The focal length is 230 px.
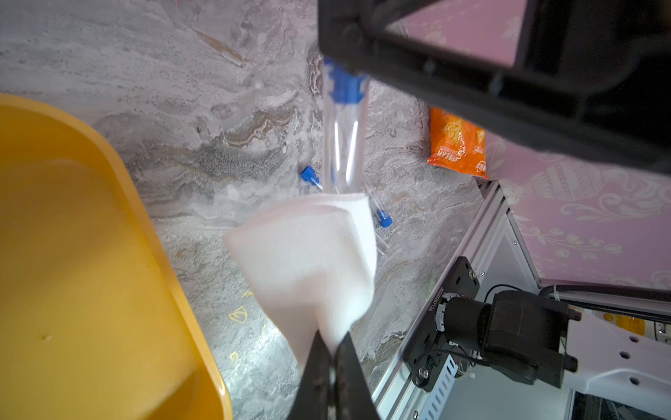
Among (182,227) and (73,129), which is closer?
(73,129)

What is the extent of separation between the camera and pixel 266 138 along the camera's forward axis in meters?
0.26

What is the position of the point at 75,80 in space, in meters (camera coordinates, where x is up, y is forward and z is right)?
(0.091, 0.180, -0.198)

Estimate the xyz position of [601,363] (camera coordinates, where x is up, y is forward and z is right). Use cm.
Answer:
(-13.4, 21.4, 24.6)

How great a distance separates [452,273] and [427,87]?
0.40m

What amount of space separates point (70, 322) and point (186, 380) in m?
0.09

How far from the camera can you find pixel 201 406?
0.18 meters

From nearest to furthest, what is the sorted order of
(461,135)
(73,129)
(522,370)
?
(73,129), (522,370), (461,135)

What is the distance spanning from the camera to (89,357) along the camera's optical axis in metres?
0.17

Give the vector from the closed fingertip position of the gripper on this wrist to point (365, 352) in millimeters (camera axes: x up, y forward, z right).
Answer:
(-119, 198, 41)

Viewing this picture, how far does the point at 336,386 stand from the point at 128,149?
0.23 m

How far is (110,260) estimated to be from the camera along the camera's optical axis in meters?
0.18

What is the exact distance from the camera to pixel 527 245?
56.2cm

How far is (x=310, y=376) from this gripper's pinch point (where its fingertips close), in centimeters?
2.6

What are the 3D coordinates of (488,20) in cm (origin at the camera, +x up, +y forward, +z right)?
(28.9, 39.0, 26.0)

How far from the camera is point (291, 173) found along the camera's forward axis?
0.27 metres

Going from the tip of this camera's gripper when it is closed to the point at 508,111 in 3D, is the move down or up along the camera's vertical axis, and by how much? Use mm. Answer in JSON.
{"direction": "up", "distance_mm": 70}

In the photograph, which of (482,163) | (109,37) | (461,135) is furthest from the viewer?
(482,163)

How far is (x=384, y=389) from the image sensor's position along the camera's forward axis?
0.30 meters

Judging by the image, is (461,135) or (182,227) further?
(461,135)

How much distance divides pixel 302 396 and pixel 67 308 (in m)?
0.20

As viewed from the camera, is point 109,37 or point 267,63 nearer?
point 109,37

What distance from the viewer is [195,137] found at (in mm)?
220

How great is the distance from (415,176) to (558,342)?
9.54 inches

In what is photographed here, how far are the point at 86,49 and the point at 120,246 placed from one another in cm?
14.8

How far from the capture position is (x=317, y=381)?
68mm

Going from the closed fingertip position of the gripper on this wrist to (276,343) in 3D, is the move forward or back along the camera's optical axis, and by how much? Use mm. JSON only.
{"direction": "forward", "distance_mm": 143}
